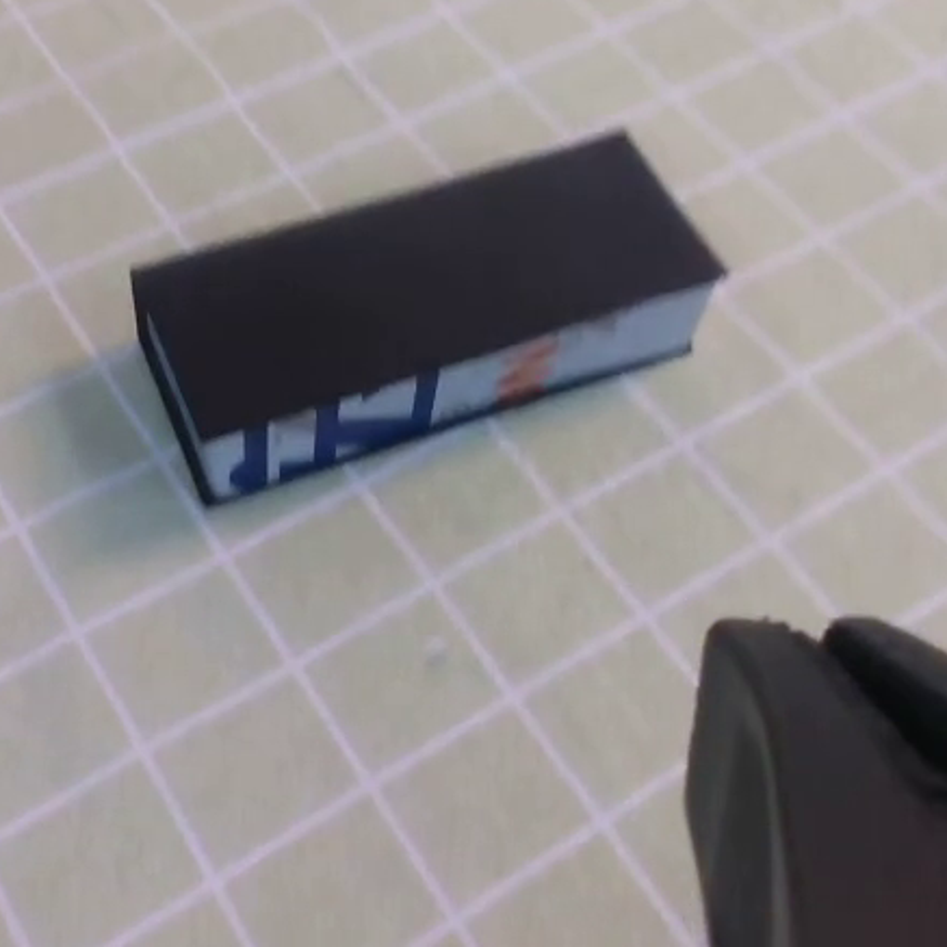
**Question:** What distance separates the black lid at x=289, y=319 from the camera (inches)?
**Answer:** The depth is 15.2 inches.

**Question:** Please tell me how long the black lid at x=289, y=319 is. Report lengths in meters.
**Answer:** Looks like 0.167 meters.

